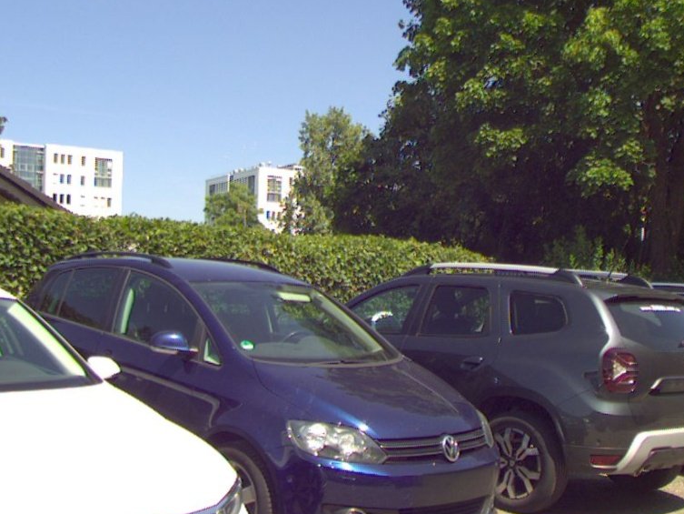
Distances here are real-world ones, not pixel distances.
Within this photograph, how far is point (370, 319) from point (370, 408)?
1543 mm

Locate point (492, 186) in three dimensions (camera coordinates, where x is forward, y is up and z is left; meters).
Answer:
(19.95, 1.43, -3.20)

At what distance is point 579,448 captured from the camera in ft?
19.6

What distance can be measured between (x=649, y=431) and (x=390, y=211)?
1970cm

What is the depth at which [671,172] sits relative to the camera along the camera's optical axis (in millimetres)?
19654

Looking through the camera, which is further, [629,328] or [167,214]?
[167,214]

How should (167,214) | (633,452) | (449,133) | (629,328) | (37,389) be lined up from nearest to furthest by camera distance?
1. (37,389)
2. (633,452)
3. (629,328)
4. (167,214)
5. (449,133)

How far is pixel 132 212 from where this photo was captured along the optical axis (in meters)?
9.96

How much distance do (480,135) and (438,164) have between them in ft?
5.51

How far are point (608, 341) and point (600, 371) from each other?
0.65 feet

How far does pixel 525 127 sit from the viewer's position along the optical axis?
59.3 feet

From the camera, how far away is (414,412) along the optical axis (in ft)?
16.0

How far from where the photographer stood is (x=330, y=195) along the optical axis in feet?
87.4

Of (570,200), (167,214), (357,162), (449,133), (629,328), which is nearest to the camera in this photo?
(629,328)

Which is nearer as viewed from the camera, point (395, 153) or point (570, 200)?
point (570, 200)

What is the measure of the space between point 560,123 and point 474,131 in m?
1.61

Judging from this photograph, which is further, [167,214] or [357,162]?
[357,162]

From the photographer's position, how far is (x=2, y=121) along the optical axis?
2943 cm

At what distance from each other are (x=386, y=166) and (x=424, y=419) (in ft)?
64.7

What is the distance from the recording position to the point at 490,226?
977 inches

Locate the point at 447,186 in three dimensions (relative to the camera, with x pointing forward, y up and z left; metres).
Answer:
(20.08, 1.44, -2.26)

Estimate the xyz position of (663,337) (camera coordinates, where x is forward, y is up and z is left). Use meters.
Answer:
(6.26, -0.53, -2.15)

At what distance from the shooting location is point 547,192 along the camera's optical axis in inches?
855
